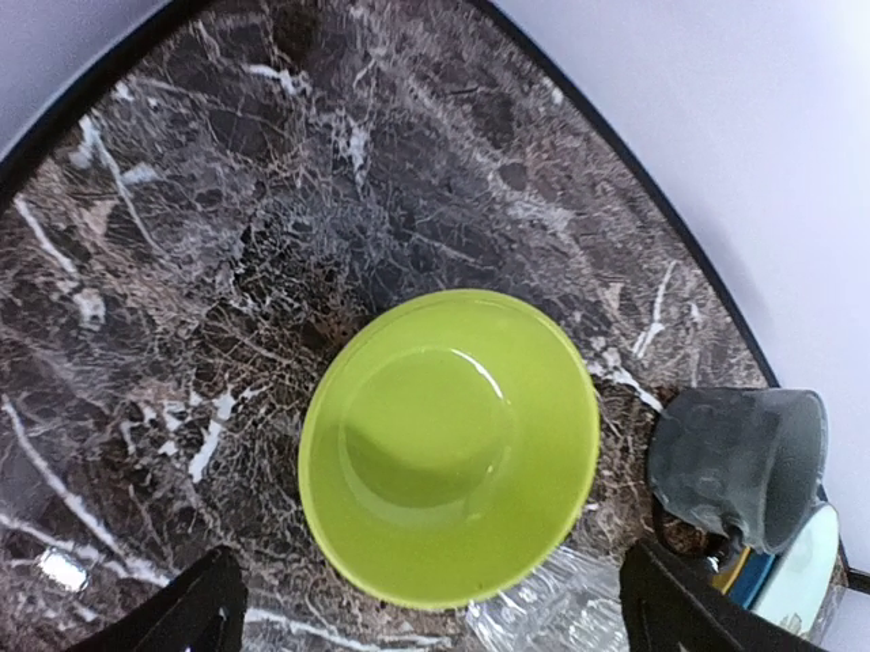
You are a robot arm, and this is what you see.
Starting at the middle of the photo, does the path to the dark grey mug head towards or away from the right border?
Towards.

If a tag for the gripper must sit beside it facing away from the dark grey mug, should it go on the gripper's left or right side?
Left.

